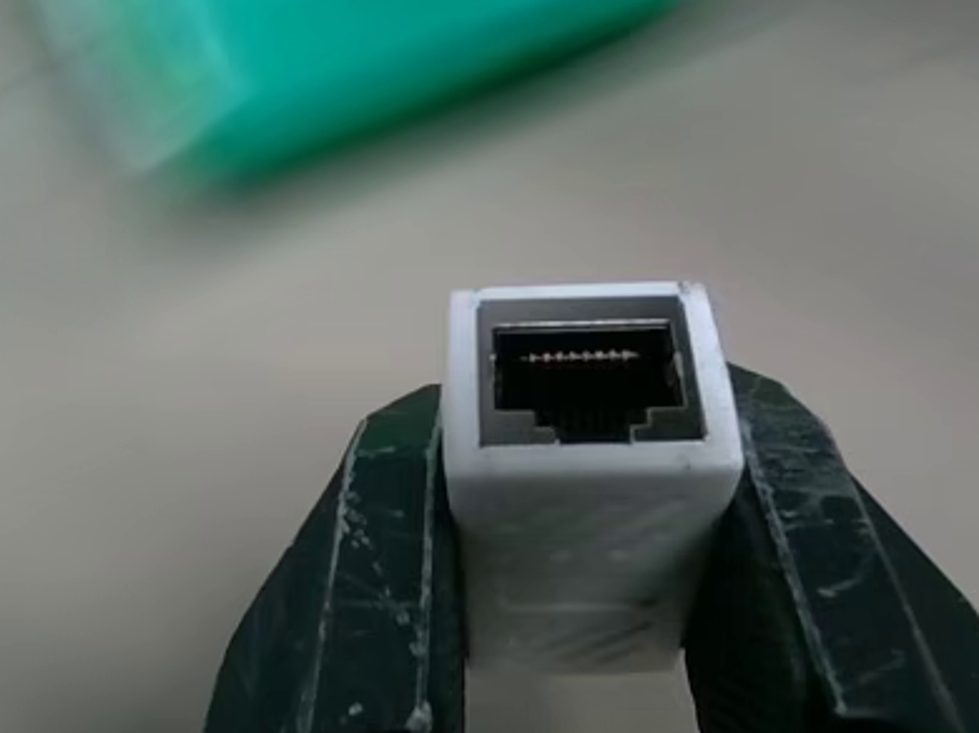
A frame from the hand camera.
To grasp the white coupler, the gripper must open about 21 mm.
In camera coordinates, the white coupler has a depth of 70 mm.
From one end to the other, the white coupler is roughly 33 mm.
